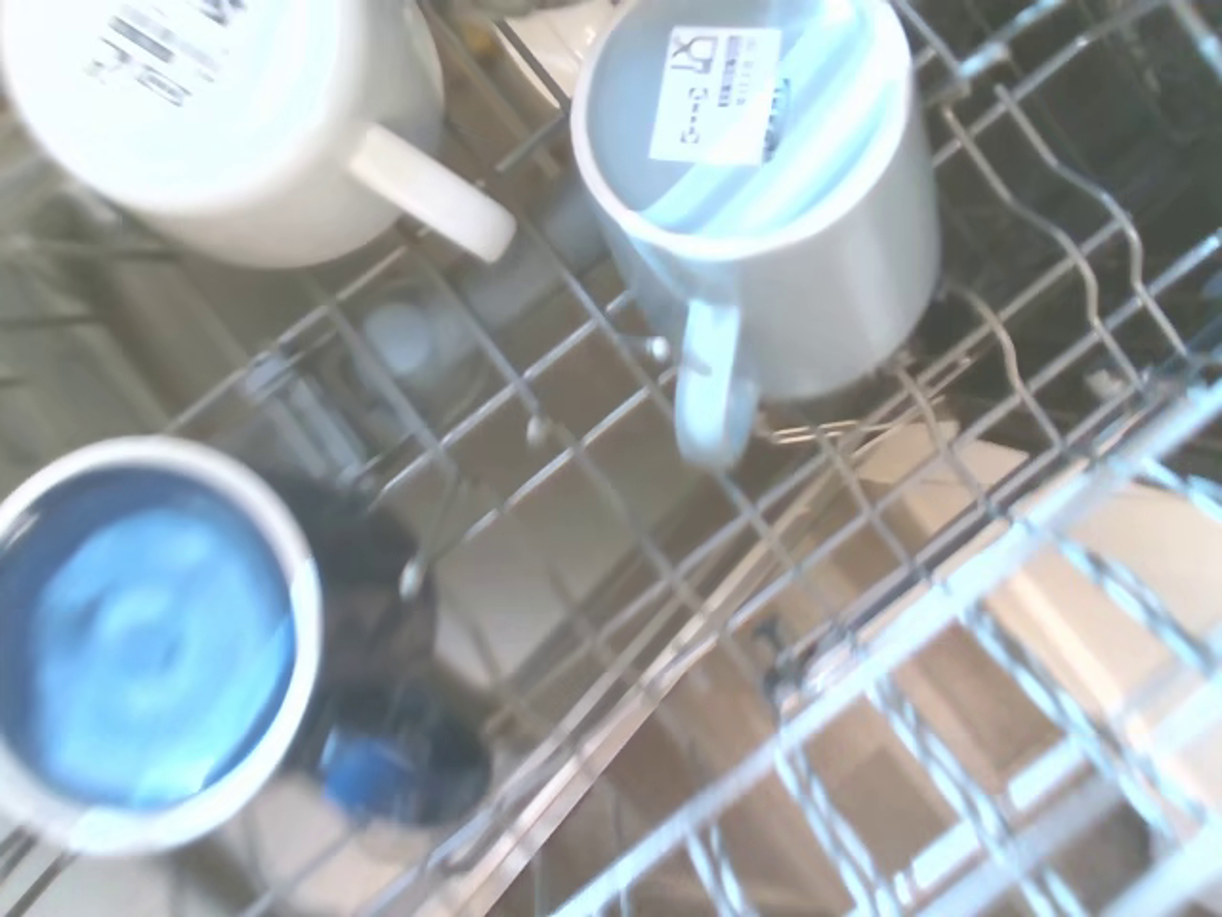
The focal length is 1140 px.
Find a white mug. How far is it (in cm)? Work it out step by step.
Position in the image: (753, 148)
Opposite edges: (615, 256), (927, 143)
Apparent span = √((927 - 615)² + (256 - 143)²) = 332 px
Actual span ≈ 7.9 cm
Distance = focal length · actual span / apparent span = 1140 · 7.9 / 332 = 27.1 cm
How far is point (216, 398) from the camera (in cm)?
38.5
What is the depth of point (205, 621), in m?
0.27
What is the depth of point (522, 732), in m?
0.40
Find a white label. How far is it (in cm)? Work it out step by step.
Position in the image: (718, 81)
Opposite edges: (663, 86), (773, 103)
Apparent span = √((773 - 663)² + (103 - 86)²) = 111 px
Actual span ≈ 2.6 cm
Distance = focal length · actual span / apparent span = 1140 · 2.6 / 111 = 26.7 cm
